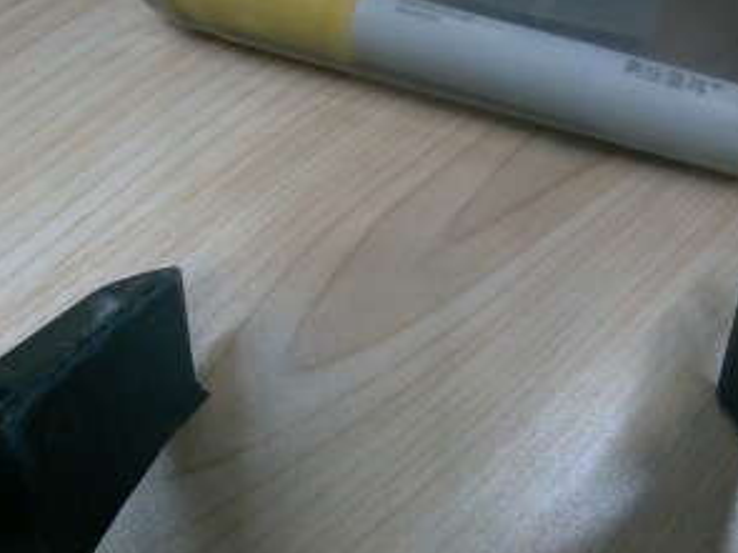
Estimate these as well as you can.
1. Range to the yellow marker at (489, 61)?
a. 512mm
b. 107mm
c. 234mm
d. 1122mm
b.
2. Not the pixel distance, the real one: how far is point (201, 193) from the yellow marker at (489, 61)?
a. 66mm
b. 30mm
a.
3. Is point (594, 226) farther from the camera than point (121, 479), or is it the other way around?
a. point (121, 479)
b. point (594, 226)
b.
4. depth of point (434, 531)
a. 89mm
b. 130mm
a.
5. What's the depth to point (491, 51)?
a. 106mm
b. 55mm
a.
